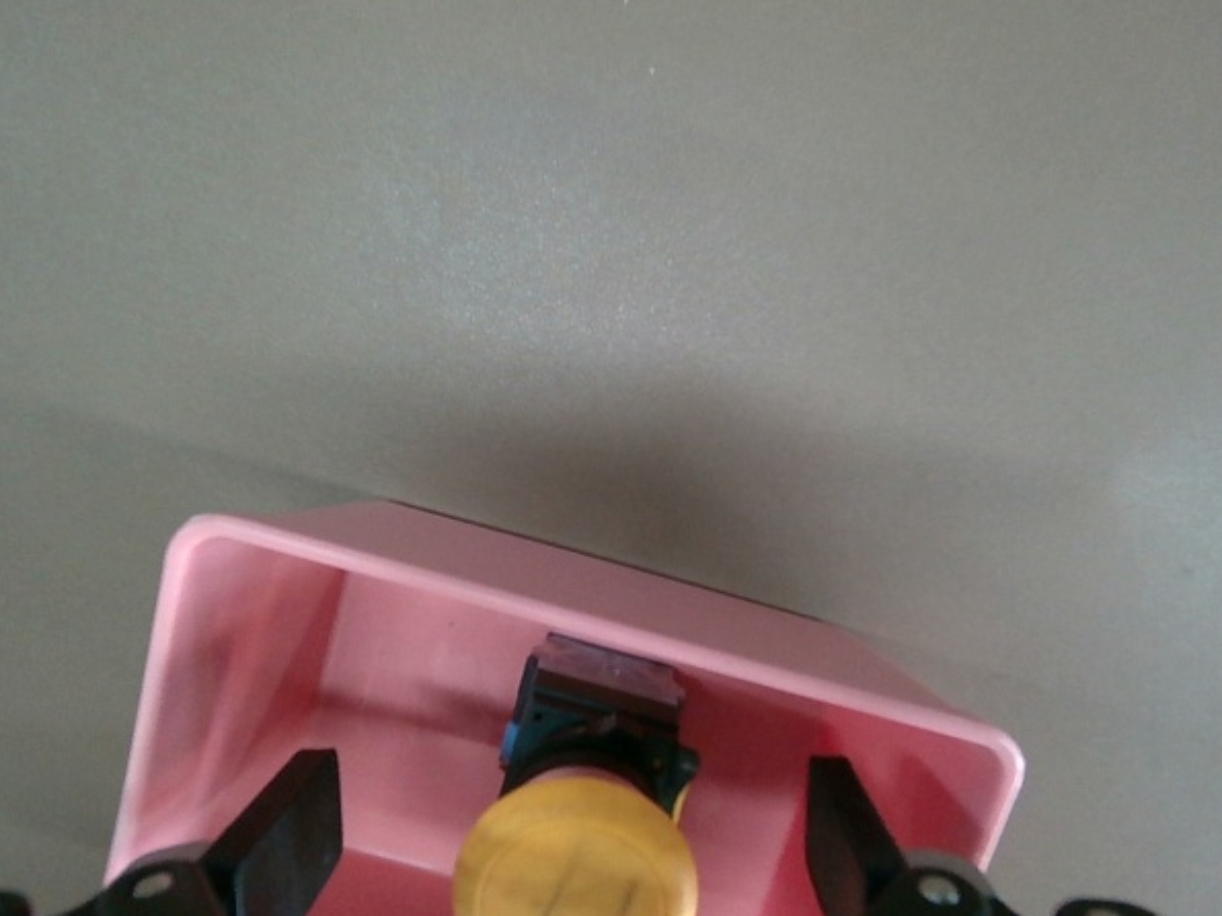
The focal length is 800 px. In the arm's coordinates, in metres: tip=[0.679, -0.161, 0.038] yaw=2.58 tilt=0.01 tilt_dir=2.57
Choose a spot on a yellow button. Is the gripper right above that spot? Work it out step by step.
Yellow button: pixel (576, 873)
Spot straight below the gripper: (581, 775)
Offset right in the image ≈ 0.001 m
Offset up in the image ≈ 0.006 m, ignoring height (the point only appears below the landing spot because of the viewpoint)
Image right, in the arm's axes = (cos(yaw), sin(yaw)) = (cos(2.58), sin(2.58)) = (-0.846, 0.533)
Image up, in the arm's axes = (-sin(yaw), cos(yaw)) = (-0.533, -0.846)
Move = offset right × image right + offset up × image up = 0.001 × (-0.846, 0.533) + 0.006 × (-0.533, -0.846) = (-0.004, -0.005) m
Target = tip + move = (0.679, -0.161) + (-0.004, -0.005) = (0.675, -0.166) m
Distance to move = √((-0.004)² + (-0.005)²) = 0.006 m
Lined up (within 0.02 m)? 0.006 < 0.02, so yes
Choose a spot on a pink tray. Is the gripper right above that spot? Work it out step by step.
Pink tray: pixel (370, 631)
Spot straight below the gripper: (581, 775)
Offset right in the image ≈ -0.054 m
Offset up in the image ≈ 0.020 m
Image right, in the arm's axes = (cos(yaw), sin(yaw)) = (cos(2.58), sin(2.58)) = (-0.846, 0.533)
Image up, in the arm's axes = (-sin(yaw), cos(yaw)) = (-0.533, -0.846)
Move = offset right × image right + offset up × image up = -0.054 × (-0.846, 0.533) + 0.020 × (-0.533, -0.846) = (0.035, -0.046) m
Target = tip + move = (0.679, -0.161) + (0.035, -0.046) = (0.714, -0.207) m
Distance to move = √(0.035² + (-0.046)²) = 0.058 m
Lined up (within 0.02 m)? 0.058 ≥ 0.02, so no
